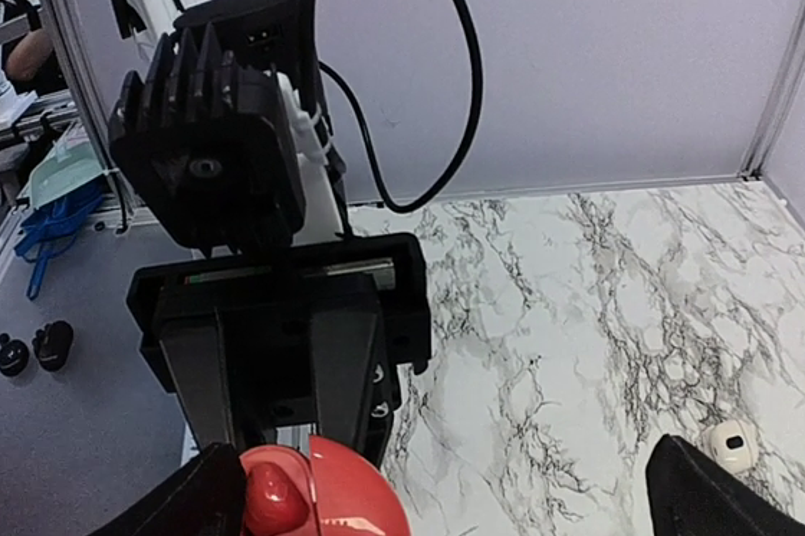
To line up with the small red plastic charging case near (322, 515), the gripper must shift left.
